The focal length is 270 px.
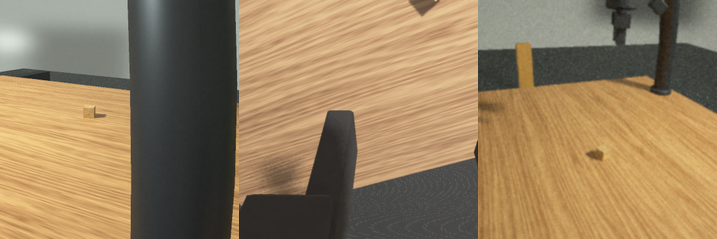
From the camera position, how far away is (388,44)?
0.367 metres

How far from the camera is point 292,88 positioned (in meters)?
0.428

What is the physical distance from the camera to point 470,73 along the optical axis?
0.391 metres

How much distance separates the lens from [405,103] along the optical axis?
1.428ft

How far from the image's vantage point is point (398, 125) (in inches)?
18.49

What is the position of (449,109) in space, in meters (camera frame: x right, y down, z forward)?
(0.151, -0.017, 0.439)

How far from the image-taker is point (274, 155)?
537 mm

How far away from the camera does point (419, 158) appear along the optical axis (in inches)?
20.76

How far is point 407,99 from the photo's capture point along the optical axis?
0.429 metres

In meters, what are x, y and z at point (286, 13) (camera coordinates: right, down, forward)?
(-0.090, -0.134, 0.348)

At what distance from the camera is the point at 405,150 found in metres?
0.512
